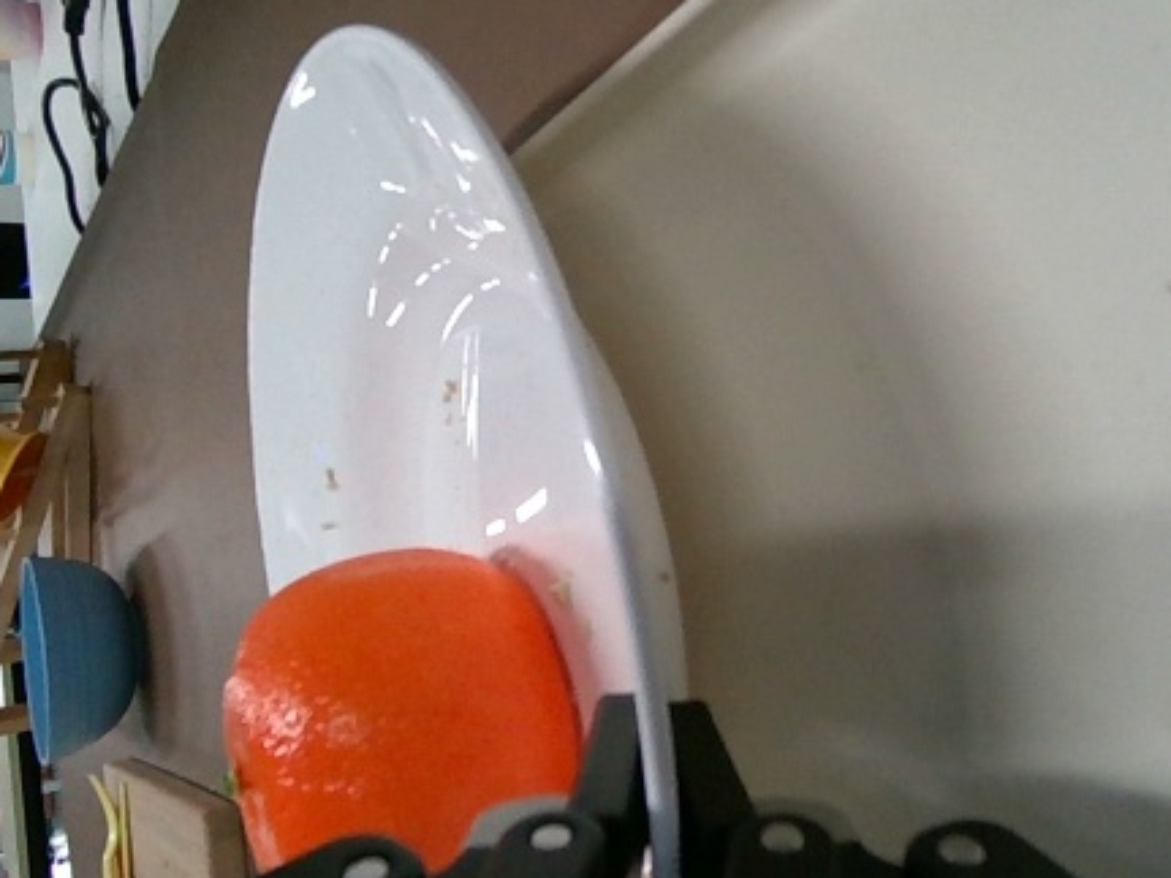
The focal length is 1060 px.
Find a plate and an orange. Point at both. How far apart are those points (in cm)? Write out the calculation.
Plate: pixel (384, 430), depth ≈ 26.5 cm
Orange: pixel (395, 702), depth ≈ 18.8 cm
Gap across the image ≈ 5.3 cm
Depth gap = 26.5 - 18.8 = 7.7 cm
Total distance = sqrt(gap across the image^2 + depth gap^2) = sqrt(5.3^2 + 7.7^2) = 9.3 cm
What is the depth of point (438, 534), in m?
0.255
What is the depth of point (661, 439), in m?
0.203
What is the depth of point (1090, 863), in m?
0.135
